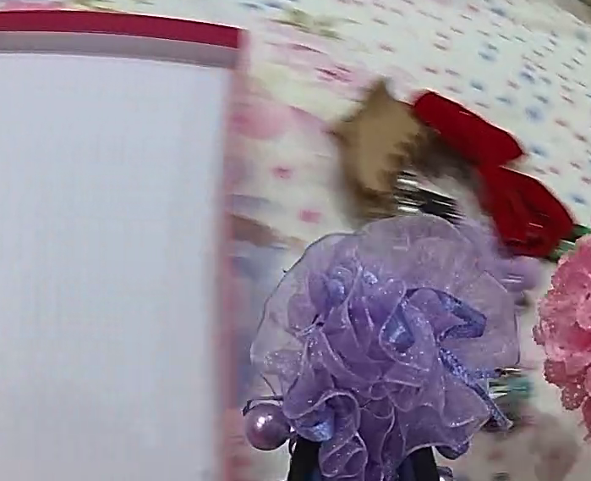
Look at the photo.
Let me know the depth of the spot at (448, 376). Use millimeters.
The camera is 108 millimeters from the spot at (448, 376).

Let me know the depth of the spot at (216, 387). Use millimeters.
The camera is 200 millimeters from the spot at (216, 387).

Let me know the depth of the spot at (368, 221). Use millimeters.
The camera is 277 millimeters from the spot at (368, 221).

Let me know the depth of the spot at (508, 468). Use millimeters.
The camera is 213 millimeters from the spot at (508, 468).

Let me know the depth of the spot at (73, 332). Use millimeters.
The camera is 198 millimeters from the spot at (73, 332).

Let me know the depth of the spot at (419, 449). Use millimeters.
The camera is 104 millimeters from the spot at (419, 449).

